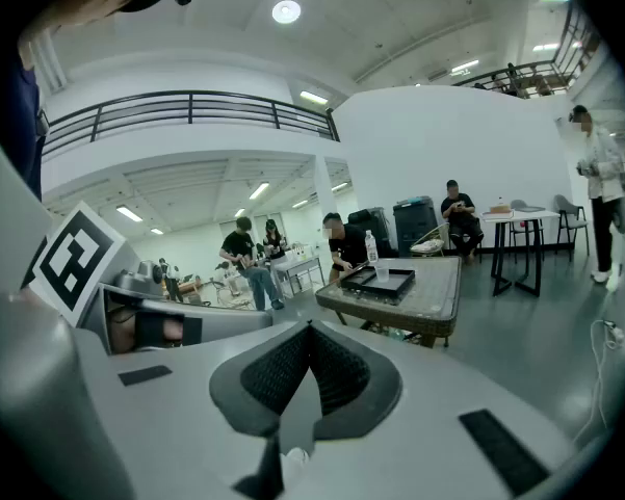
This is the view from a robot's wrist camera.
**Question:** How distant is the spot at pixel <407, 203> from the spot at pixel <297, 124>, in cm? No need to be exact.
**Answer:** 268 cm

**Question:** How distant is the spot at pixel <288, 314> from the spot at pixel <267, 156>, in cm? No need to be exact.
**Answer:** 250 cm

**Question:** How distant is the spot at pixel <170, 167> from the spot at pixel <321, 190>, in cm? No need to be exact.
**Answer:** 275 cm

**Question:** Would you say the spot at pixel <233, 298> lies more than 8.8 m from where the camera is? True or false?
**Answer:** false

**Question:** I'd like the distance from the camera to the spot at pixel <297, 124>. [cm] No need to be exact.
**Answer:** 274 cm

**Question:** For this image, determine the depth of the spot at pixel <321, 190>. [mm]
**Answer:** 2910 mm

